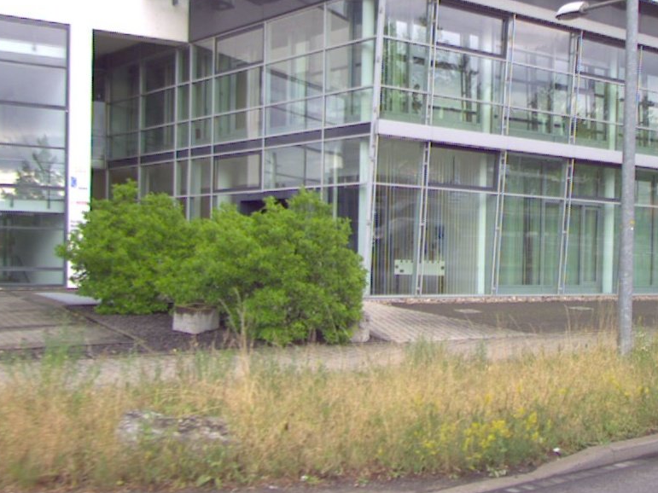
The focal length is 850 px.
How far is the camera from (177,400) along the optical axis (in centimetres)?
735

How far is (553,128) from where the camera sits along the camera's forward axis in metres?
24.9

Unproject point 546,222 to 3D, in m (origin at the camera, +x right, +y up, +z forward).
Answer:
(6.61, 0.72, 25.29)

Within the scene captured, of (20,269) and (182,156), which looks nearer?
(20,269)

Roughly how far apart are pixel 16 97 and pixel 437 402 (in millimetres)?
26905

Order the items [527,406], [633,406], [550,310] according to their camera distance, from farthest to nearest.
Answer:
[550,310]
[633,406]
[527,406]

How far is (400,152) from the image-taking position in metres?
24.1

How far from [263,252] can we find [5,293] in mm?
11323

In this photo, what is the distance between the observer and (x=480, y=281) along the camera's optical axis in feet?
77.6

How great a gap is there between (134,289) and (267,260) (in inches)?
149

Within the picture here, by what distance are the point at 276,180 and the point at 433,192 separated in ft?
16.4

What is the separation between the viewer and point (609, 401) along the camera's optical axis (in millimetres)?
8092

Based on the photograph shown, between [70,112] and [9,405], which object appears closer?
[9,405]

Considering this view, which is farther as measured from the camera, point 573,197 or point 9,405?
point 573,197

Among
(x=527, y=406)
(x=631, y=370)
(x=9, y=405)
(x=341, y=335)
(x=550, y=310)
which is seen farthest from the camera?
(x=550, y=310)

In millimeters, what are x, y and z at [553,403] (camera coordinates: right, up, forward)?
(2093, -1408, 7712)

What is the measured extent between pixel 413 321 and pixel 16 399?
37.7ft

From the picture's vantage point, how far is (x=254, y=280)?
14.3m

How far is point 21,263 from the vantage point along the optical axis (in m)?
29.7

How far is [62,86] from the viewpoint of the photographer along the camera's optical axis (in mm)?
27050

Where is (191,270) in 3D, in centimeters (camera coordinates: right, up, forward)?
(-250, -43, 1578)

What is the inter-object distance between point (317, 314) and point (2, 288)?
542 inches

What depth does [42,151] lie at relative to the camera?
28311mm
